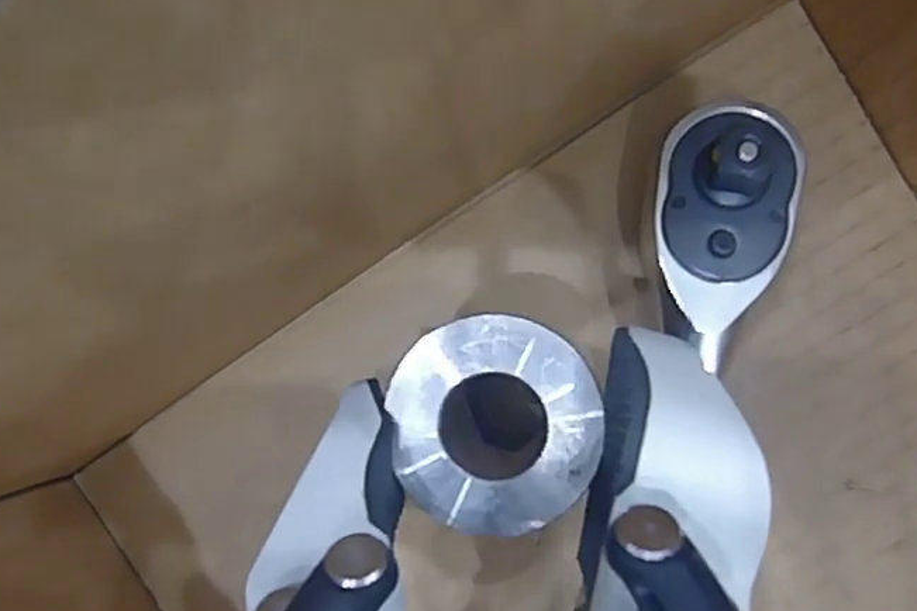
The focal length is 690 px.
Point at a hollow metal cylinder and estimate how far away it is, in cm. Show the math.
Pixel: (514, 477)
Edges: (495, 314), (495, 534)
Apparent size = 534 − 314 = 220 px
True size ≈ 3.6 cm
Depth = focal length × true size / apparent size = 690 × 3.6 / 220 = 11.3 cm
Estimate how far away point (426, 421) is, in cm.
11.4
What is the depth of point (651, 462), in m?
0.096
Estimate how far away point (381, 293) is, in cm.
18.1
